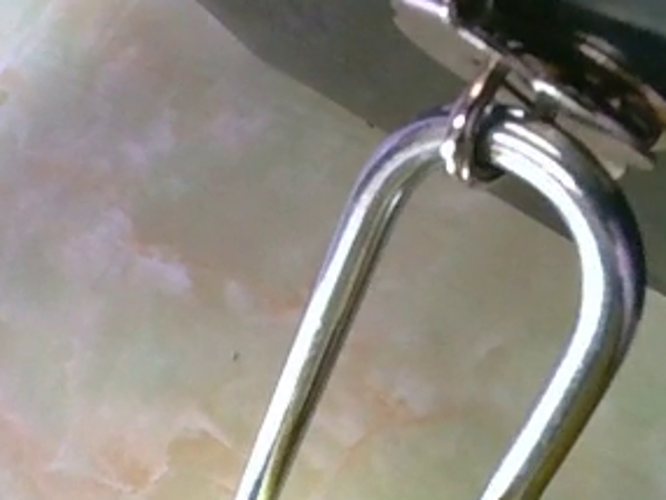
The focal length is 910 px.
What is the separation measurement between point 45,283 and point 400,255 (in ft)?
0.287

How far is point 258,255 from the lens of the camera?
6.15 inches

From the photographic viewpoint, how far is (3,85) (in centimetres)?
24.2

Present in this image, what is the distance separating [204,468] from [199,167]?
0.061 m

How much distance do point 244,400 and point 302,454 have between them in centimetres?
1.6

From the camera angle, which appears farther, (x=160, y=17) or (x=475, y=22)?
(x=160, y=17)

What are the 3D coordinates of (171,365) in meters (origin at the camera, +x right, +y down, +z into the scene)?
(-0.027, 0.020, 0.157)

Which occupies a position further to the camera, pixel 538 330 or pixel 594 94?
pixel 538 330

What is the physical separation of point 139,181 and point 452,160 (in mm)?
135

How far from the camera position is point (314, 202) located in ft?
0.506

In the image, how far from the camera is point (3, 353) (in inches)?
7.41

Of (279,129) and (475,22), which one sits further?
(279,129)

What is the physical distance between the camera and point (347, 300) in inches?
3.02

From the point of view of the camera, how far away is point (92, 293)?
180mm

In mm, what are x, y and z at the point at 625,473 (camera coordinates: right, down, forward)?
(34, 26, 104)

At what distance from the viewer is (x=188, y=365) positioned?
0.155 meters

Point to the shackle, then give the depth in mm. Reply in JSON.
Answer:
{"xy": [573, 370], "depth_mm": 63}

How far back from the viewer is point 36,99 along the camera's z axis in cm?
22.7
